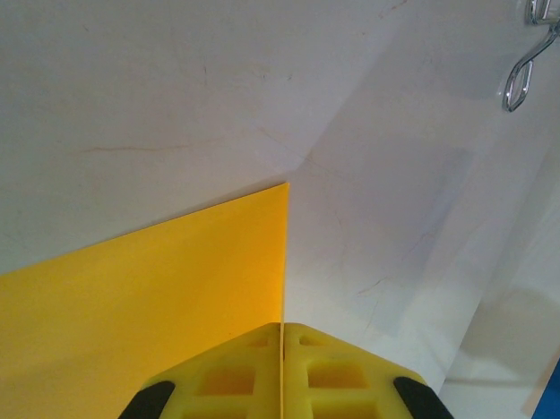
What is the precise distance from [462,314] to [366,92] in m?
0.462

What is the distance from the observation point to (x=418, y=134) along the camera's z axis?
0.195 metres

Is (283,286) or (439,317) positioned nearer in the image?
(283,286)

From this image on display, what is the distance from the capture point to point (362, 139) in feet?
0.505

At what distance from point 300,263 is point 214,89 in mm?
84

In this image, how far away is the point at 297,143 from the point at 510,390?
0.695 meters

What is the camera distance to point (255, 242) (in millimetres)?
126

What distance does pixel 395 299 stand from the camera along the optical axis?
10.20 inches

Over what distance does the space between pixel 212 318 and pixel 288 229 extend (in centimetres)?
4.3

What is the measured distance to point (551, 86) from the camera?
1.358 ft

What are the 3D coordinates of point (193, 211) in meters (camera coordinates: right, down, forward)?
(-0.025, 0.001, 0.102)

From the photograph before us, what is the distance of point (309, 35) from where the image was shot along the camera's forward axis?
112 mm

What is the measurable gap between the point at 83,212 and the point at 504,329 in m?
0.724

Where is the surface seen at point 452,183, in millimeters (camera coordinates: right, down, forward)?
(131, -20, 267)

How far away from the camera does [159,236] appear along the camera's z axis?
9.6cm

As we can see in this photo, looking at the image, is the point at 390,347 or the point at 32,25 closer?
the point at 32,25

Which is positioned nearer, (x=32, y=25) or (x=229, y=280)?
(x=32, y=25)

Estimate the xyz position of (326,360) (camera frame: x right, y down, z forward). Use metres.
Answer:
(0.009, 0.030, 0.071)

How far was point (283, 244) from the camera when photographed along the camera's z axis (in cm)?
13.8

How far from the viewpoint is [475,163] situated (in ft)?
0.958

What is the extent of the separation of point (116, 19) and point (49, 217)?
44 millimetres

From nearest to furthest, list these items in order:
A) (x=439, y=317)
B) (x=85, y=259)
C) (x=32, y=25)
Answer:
1. (x=32, y=25)
2. (x=85, y=259)
3. (x=439, y=317)

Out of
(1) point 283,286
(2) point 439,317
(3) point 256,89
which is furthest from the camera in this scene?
(2) point 439,317
